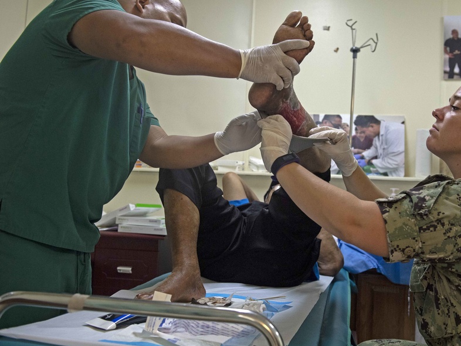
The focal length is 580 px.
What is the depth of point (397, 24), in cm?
349.4
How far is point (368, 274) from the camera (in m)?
2.547
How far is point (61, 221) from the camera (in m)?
1.377
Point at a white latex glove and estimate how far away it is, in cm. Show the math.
Location: (271, 63)
Endpoints: (239, 73), (309, 45)
Size in pixels = √((309 − 239)² + (73 − 45)²) = 75 px
Real size ≈ 18.9 cm
Distance = focal length × real size ÷ size in pixels = 580 × 18.9 ÷ 75 = 146.2 cm
